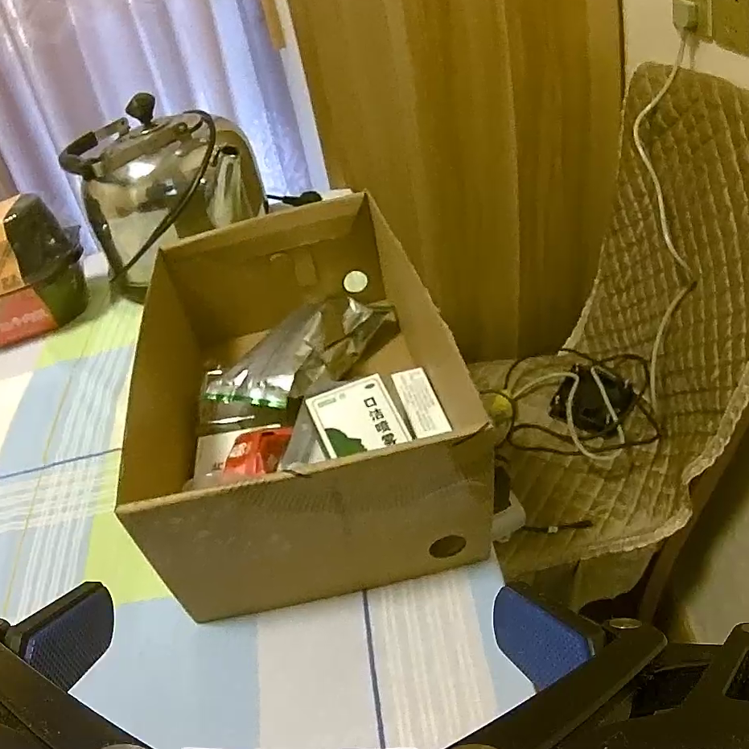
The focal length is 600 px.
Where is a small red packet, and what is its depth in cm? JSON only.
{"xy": [257, 453], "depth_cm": 44.4}
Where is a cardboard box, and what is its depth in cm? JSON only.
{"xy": [372, 518], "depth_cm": 34.1}
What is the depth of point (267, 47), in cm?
133.5
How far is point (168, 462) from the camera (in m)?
0.43
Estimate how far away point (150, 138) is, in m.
0.57
